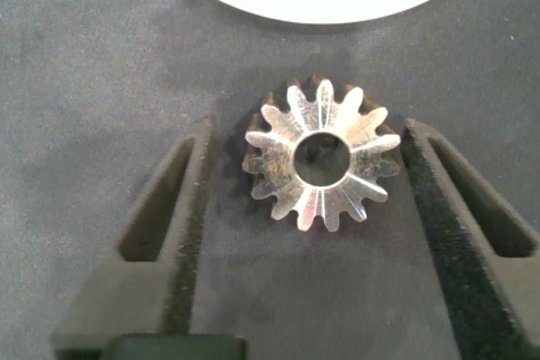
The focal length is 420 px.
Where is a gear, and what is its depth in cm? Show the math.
Pixel: (324, 119)
Edges: (251, 124), (376, 179)
Size in pixels = √((376 − 251)² + (179 − 124)²) = 137 px
Physical size ≈ 3.7 cm
Depth = focal length × physical size / size in pixels = 420 × 3.7 / 137 = 11.3 cm
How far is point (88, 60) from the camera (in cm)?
12.8
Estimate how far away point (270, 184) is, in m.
0.115
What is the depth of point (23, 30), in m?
0.126
